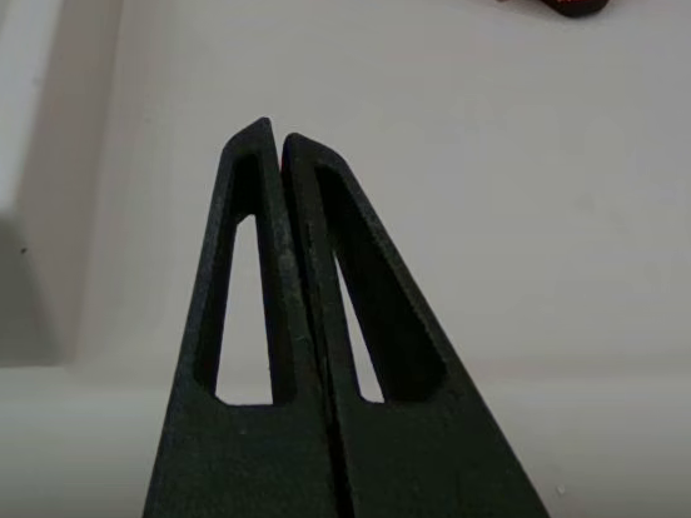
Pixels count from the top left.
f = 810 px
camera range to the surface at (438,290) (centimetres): 22
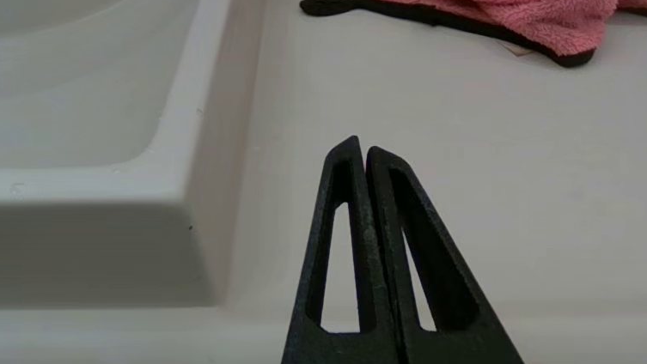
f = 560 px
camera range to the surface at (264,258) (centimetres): 21
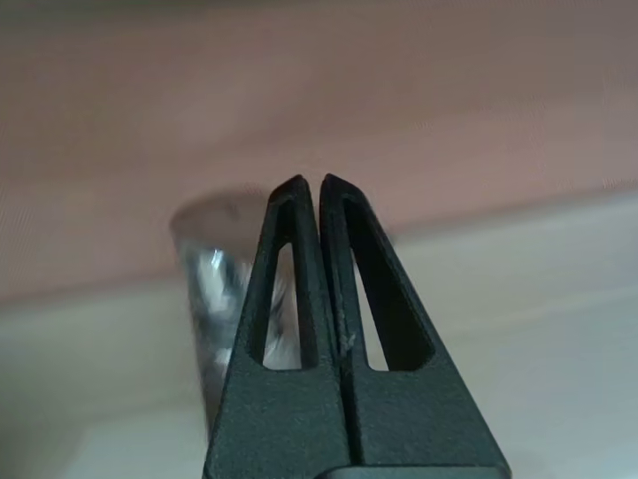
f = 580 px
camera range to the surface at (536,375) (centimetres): 37
